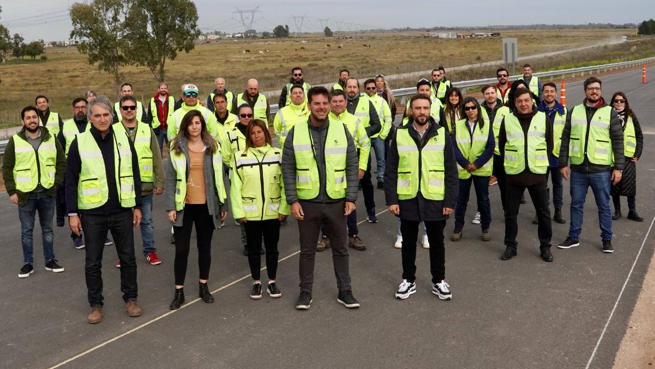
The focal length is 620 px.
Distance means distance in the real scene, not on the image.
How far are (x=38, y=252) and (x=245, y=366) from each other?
15.2 ft

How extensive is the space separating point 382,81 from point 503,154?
3181mm

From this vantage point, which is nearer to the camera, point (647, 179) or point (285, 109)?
point (285, 109)

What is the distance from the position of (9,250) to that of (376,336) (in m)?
5.63

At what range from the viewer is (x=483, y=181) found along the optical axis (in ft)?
27.0

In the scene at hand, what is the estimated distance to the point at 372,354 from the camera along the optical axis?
512 cm

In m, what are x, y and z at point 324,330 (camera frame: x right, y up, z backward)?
(-0.03, -1.33, -5.63)

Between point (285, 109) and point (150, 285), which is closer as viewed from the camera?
point (150, 285)

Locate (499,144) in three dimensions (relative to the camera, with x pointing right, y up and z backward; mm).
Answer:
(2215, 522, -8018)

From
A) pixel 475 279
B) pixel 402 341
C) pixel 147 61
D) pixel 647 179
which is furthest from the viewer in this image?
pixel 147 61

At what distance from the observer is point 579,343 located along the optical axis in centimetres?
527

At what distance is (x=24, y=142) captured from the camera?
7.13m

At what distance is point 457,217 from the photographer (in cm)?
845

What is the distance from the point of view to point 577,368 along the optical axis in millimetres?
4847

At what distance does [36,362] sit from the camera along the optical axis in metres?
5.09

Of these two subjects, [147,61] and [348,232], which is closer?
[348,232]

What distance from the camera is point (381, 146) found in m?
11.0

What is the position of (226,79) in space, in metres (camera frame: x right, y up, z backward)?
(-8.48, 8.81, -51.27)

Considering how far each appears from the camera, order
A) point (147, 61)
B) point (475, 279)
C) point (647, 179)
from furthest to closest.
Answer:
point (147, 61) → point (647, 179) → point (475, 279)

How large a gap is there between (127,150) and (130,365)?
2113mm

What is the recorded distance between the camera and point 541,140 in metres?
7.48

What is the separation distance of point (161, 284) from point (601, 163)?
5467mm

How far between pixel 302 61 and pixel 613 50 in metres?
38.3
